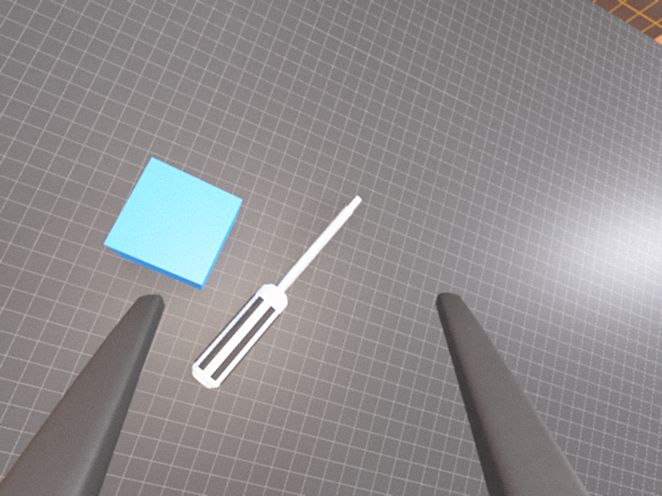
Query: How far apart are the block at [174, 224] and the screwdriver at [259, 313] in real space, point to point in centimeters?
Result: Best guess: 6.7 centimetres.
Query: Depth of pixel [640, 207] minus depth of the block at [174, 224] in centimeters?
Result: Depth difference is 15.4 centimetres.
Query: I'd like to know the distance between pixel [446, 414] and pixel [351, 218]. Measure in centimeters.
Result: Just about 14.1 centimetres.
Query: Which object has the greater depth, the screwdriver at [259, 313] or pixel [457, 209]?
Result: Farther: pixel [457, 209]
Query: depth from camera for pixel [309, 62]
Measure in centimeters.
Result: That's 28.2 centimetres.
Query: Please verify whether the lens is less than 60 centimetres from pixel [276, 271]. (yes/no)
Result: yes
